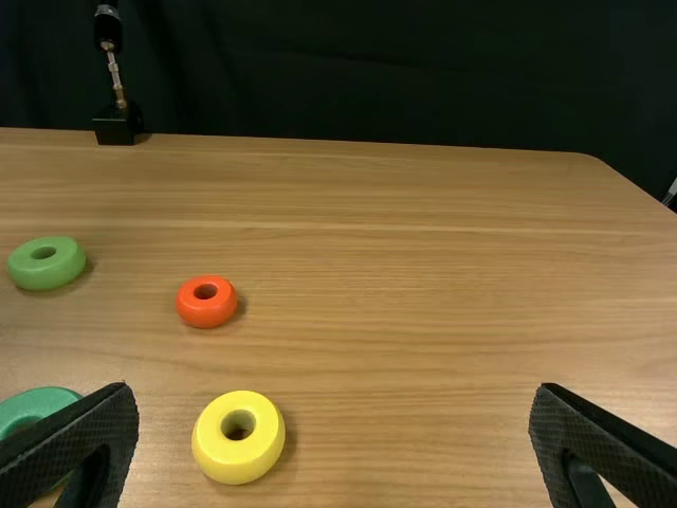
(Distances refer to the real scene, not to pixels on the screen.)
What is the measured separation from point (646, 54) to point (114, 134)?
31.48 inches

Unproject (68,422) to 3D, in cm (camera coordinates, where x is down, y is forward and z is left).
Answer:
(3.0, 7.3, 4.8)

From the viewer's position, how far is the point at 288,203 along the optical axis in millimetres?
449

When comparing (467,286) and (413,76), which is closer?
(467,286)

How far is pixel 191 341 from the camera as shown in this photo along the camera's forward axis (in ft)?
0.942

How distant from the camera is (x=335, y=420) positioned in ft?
0.806

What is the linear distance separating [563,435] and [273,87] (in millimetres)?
686

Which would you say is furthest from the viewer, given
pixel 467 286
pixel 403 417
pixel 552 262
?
pixel 552 262

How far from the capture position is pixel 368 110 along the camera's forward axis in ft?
2.271

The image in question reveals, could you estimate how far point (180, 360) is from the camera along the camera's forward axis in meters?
0.273

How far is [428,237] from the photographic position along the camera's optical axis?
41.5cm

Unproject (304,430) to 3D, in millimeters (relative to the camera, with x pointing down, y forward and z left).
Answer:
(102, 239, 16)

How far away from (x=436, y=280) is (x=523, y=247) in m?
0.120

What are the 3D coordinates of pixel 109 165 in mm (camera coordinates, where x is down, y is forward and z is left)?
(-110, 494, 270)

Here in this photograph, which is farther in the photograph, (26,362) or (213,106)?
(213,106)

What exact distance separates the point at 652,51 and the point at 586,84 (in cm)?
9.7

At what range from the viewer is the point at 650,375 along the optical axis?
0.953 ft

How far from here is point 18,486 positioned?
0.205ft

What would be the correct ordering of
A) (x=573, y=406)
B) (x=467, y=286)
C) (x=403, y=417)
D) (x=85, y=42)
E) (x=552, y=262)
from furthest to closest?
(x=85, y=42) > (x=552, y=262) > (x=467, y=286) > (x=403, y=417) > (x=573, y=406)

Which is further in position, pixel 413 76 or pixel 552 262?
pixel 413 76

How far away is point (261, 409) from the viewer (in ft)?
0.738

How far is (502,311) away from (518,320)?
1.4 centimetres

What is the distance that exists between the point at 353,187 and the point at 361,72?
0.273 m
